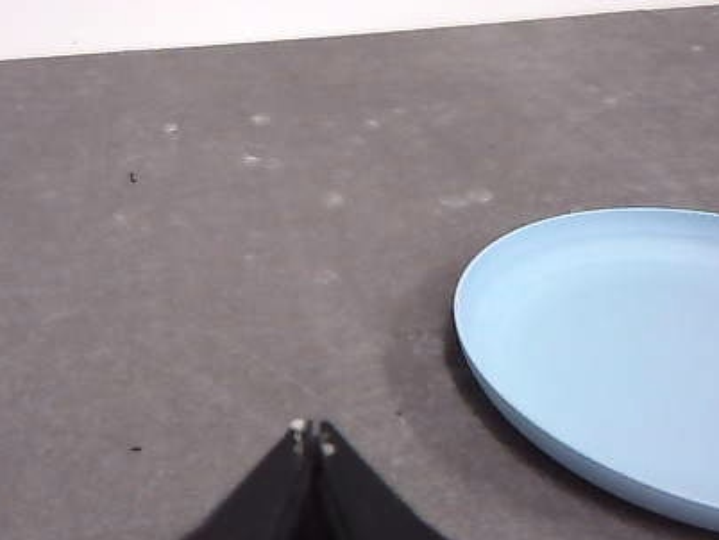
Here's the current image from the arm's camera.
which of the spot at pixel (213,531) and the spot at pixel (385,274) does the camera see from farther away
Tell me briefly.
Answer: The spot at pixel (385,274).
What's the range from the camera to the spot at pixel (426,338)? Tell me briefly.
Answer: It's roughly 0.363 m from the lens.
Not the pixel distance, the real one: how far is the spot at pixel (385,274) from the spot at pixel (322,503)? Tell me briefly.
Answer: roughly 0.306 m
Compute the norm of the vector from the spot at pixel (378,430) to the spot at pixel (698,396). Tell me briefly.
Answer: Looks like 0.125 m.
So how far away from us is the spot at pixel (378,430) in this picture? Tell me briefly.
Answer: Somewhere near 0.311 m.
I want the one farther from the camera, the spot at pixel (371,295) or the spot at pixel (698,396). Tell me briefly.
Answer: The spot at pixel (371,295) is further.
